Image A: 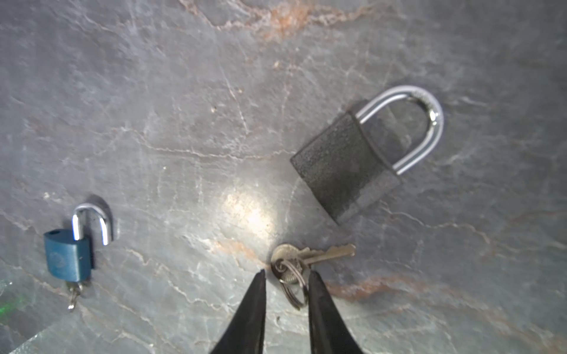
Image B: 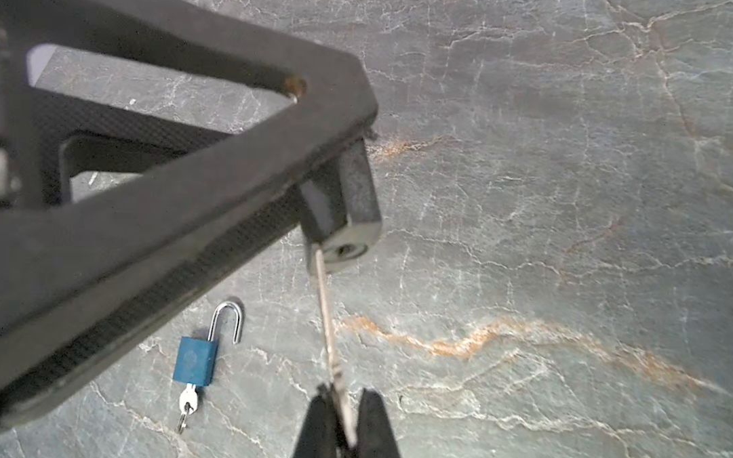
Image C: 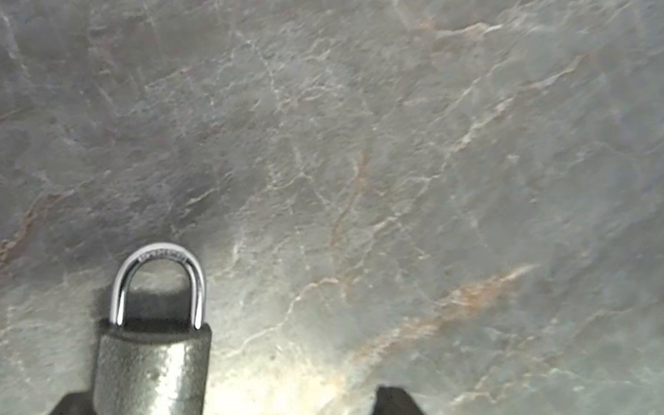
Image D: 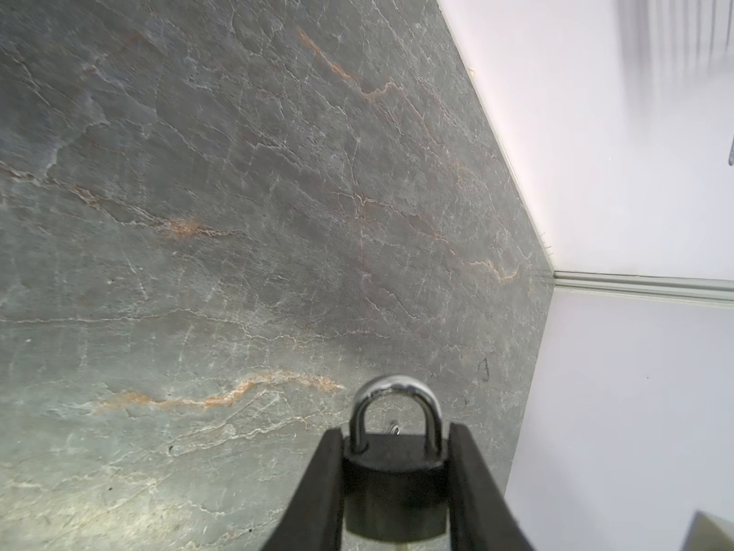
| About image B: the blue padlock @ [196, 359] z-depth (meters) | 0.29 |
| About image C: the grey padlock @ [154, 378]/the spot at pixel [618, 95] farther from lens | spot at pixel [618, 95] |
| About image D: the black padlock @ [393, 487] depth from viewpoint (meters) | 0.08 |
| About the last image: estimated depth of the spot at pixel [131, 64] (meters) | 0.18 |
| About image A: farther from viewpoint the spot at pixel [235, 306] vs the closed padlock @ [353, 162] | spot at pixel [235, 306] |
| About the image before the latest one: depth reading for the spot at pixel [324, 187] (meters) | 0.16 |
